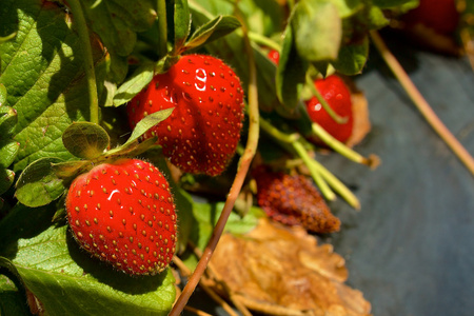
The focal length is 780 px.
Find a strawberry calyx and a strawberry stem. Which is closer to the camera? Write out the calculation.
Strawberry calyx: at (91, 155), depth ≈ 21.1 cm
Strawberry stem: at (313, 165), depth ≈ 31.0 cm
Compare the depths: 21.1 < 31.0
Closer: strawberry calyx
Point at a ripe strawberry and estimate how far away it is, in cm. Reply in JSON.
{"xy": [195, 113], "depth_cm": 22.8}
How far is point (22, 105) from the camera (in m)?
0.219
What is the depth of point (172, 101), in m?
0.225
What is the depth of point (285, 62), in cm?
24.4
